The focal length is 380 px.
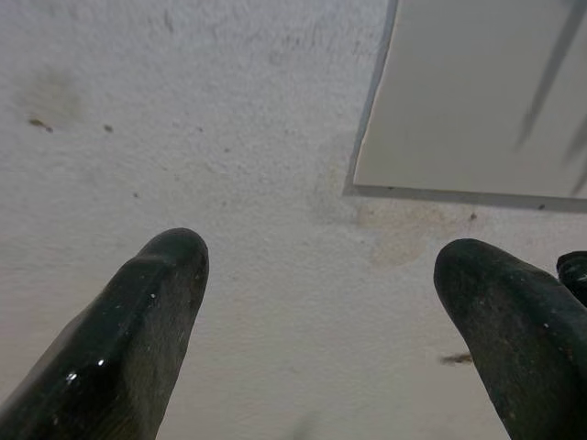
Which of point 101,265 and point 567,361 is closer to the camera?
point 567,361

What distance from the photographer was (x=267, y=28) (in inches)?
6.18

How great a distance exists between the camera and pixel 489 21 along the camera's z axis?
17.4cm

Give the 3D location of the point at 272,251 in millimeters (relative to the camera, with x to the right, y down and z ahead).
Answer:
(-15, 19, 213)

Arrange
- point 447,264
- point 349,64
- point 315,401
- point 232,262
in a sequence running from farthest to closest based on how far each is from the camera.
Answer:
point 315,401 > point 232,262 > point 349,64 > point 447,264

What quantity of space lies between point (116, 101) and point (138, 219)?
0.189 feet

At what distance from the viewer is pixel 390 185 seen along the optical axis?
20.9 centimetres

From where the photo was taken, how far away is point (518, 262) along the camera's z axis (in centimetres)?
8.1

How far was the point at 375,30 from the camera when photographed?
0.167 metres

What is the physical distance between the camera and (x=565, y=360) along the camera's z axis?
5.9 cm

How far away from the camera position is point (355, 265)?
231 millimetres

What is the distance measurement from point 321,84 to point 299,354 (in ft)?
0.588

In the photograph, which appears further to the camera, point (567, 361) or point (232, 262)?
point (232, 262)

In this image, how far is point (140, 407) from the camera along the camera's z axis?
0.208ft

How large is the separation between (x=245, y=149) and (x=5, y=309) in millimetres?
150

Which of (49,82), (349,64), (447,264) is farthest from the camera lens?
(349,64)

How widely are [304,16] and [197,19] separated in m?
0.044

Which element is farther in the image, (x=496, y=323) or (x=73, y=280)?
(x=73, y=280)

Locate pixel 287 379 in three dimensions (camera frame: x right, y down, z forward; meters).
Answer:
(-0.008, 0.117, 0.269)

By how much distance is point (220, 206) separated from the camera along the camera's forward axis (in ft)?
0.630

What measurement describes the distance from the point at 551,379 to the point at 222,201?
15.7 centimetres

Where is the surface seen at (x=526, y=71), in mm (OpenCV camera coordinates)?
(117, -76, 191)

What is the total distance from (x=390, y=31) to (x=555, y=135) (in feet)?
0.402
